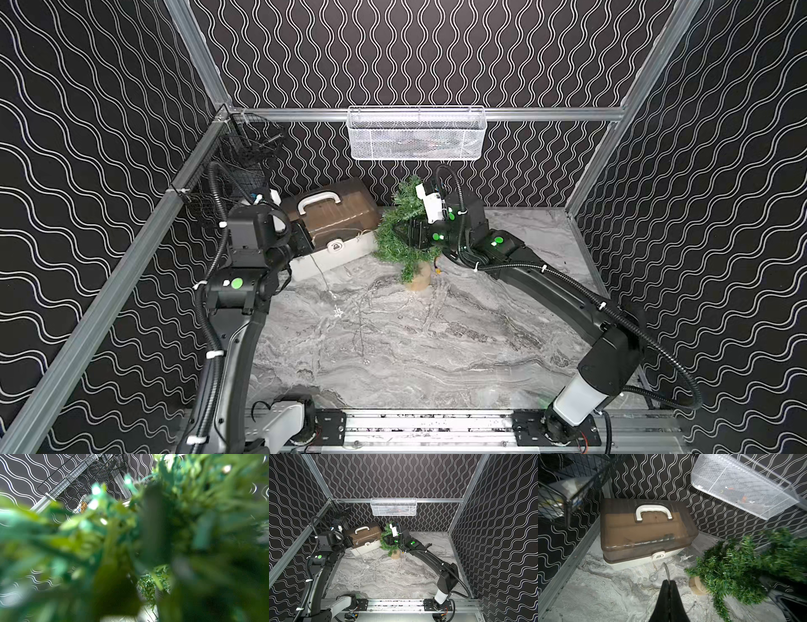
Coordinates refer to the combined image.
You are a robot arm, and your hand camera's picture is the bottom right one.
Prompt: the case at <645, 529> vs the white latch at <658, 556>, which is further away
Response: The white latch

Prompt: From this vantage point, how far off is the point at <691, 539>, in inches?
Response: 14 inches

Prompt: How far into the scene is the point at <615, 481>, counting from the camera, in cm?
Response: 50 centimeters

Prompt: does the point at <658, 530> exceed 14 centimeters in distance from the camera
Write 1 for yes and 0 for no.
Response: 1

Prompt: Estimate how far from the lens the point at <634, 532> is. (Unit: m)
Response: 0.27 meters

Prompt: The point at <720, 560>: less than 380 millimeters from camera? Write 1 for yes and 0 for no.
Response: 1

